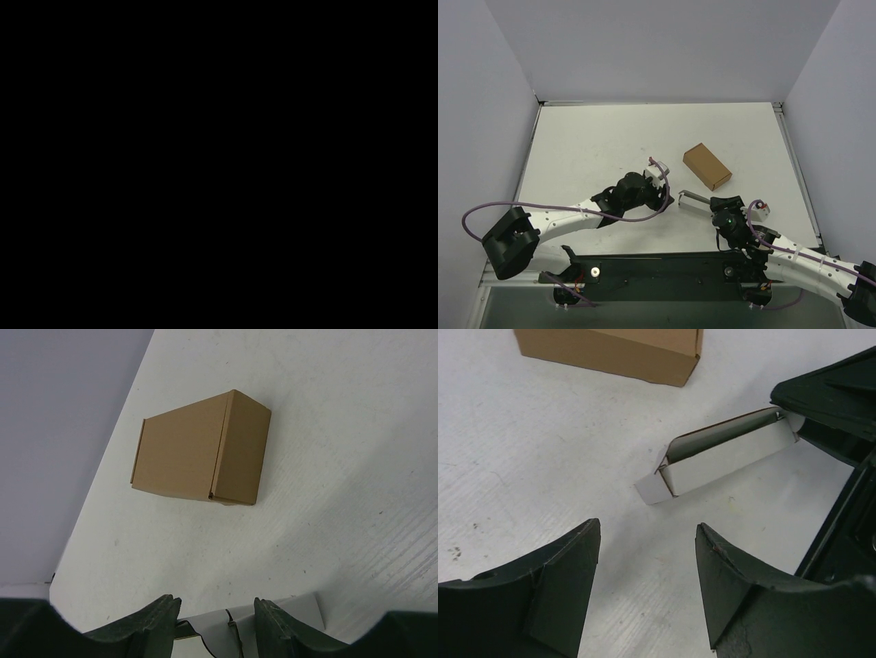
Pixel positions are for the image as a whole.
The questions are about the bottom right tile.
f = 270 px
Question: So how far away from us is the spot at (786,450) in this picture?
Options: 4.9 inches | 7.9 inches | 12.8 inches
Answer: 12.8 inches

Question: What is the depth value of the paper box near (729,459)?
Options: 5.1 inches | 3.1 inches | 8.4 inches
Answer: 8.4 inches

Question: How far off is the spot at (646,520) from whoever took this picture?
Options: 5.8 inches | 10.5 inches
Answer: 10.5 inches

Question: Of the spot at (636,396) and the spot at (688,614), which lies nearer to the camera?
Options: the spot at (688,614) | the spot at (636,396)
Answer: the spot at (688,614)

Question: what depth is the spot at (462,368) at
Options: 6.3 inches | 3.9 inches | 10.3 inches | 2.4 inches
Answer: 10.3 inches

